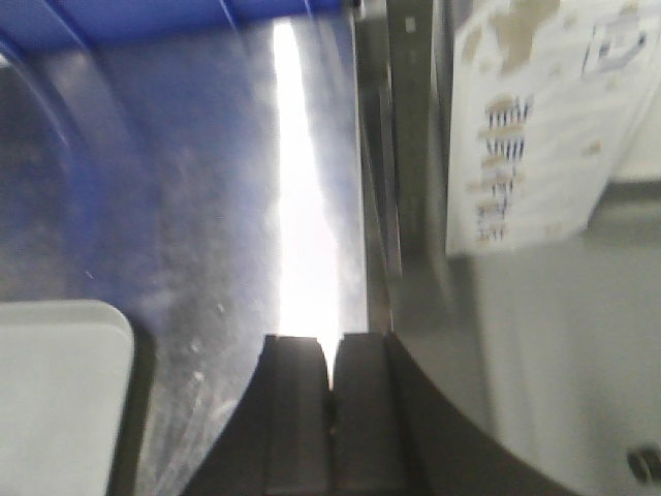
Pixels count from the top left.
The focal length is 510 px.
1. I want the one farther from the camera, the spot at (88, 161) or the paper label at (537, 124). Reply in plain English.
Comparing the spot at (88, 161) with the paper label at (537, 124), the object at greater depth is the paper label at (537, 124).
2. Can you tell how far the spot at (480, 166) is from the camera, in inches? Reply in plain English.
Seen from the camera, the spot at (480, 166) lies at a depth of 34.4 inches.
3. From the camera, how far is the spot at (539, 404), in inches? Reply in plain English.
The spot at (539, 404) sits 38.8 inches from the camera.
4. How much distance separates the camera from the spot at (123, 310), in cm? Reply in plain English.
Relative to the camera, the spot at (123, 310) sits at a depth of 30.8 centimeters.
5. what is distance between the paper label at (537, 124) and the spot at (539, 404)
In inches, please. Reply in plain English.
Measured in 3D, the distance from the paper label at (537, 124) to the spot at (539, 404) is 20.9 inches.
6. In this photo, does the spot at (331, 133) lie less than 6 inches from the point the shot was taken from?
no
